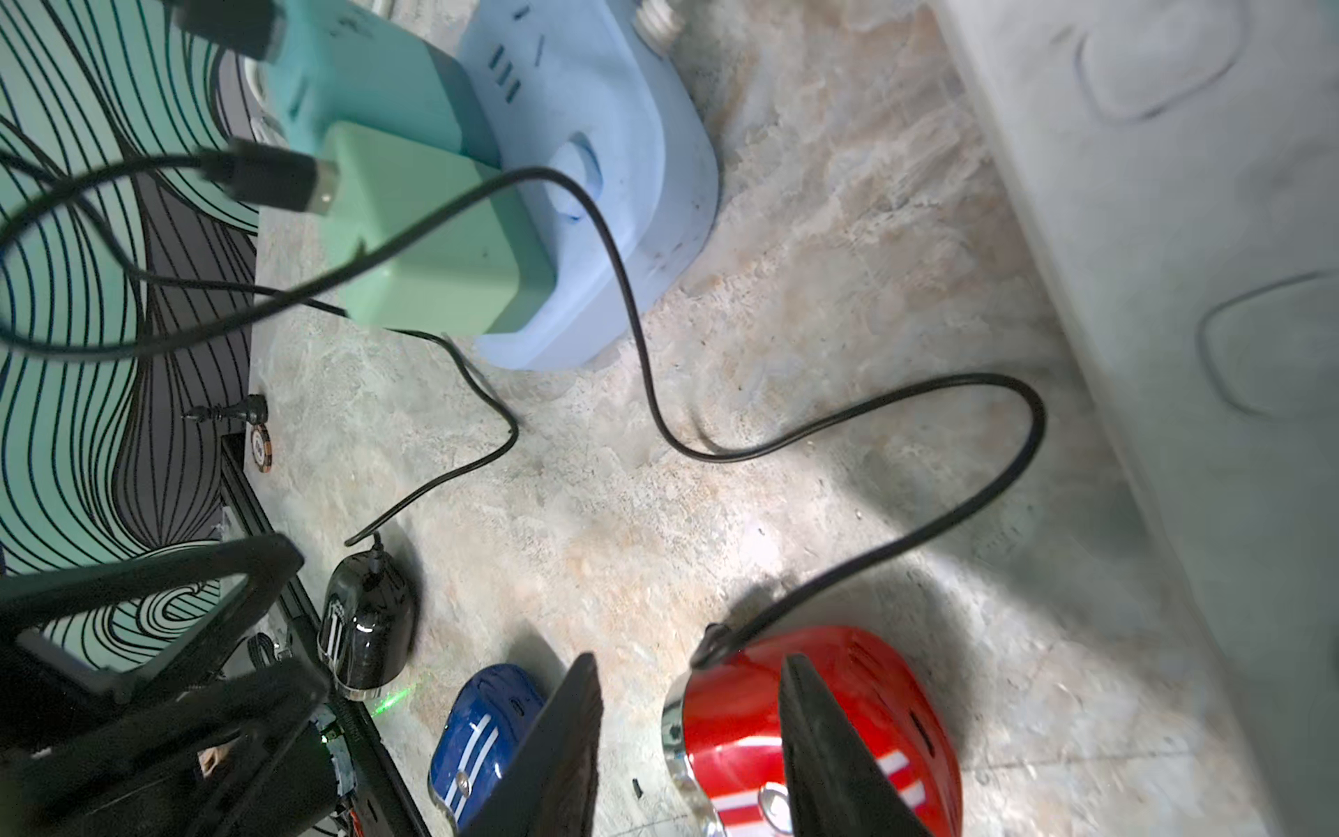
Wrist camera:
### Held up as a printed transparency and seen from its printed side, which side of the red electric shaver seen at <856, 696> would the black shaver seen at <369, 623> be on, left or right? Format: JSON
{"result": "left"}

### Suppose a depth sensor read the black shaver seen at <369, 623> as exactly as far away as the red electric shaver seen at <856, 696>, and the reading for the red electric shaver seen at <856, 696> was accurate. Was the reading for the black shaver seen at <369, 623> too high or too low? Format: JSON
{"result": "too low"}

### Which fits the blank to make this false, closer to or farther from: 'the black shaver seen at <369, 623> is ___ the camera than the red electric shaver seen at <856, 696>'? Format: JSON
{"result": "closer to"}

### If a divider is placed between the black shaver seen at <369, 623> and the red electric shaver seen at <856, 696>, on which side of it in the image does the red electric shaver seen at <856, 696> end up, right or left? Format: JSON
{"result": "right"}

